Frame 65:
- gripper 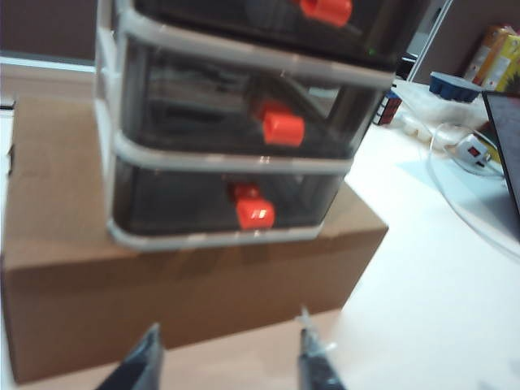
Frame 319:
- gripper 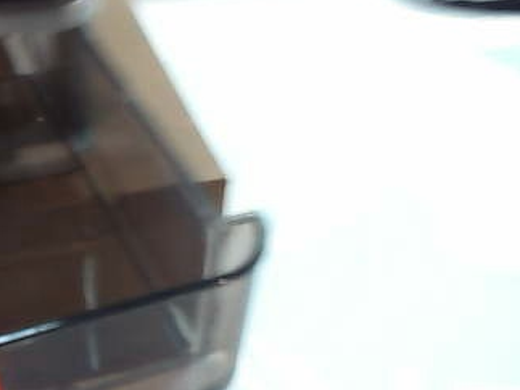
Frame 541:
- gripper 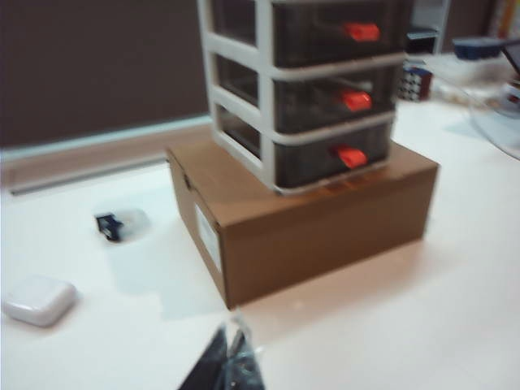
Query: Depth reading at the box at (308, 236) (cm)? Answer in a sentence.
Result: The estimated depth of the box at (308, 236) from the camera is 33.2 cm.
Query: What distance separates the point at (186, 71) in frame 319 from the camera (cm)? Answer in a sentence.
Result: The camera sees the point at (186, 71) in frame 319 at a depth of 51.0 cm.
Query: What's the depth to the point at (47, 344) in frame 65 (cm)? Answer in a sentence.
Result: The point at (47, 344) in frame 65 appears at a camera distance of 19.5 cm.
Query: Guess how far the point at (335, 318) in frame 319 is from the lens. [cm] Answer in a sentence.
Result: The camera sees the point at (335, 318) in frame 319 at a depth of 33.1 cm.
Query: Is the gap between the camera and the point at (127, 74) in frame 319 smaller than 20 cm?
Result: no
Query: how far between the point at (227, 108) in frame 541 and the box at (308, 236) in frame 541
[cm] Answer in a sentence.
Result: The distance separating the point at (227, 108) in frame 541 and the box at (308, 236) in frame 541 is roughly 15.2 cm.
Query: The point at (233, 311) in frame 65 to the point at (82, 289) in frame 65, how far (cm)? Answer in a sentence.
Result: The straight-line distance between the point at (233, 311) in frame 65 and the point at (82, 289) in frame 65 is 10.3 cm.
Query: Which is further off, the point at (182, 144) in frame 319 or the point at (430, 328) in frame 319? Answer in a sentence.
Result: Between the point at (182, 144) in frame 319 and the point at (430, 328) in frame 319, the one lying at greater depth is the point at (430, 328) in frame 319.
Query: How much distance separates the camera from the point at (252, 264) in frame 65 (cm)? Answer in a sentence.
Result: The distance from the camera to the point at (252, 264) in frame 65 is 23.2 cm.
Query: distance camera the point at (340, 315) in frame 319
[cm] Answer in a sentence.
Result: The point at (340, 315) in frame 319 has a depth from the camera of 33.3 cm.
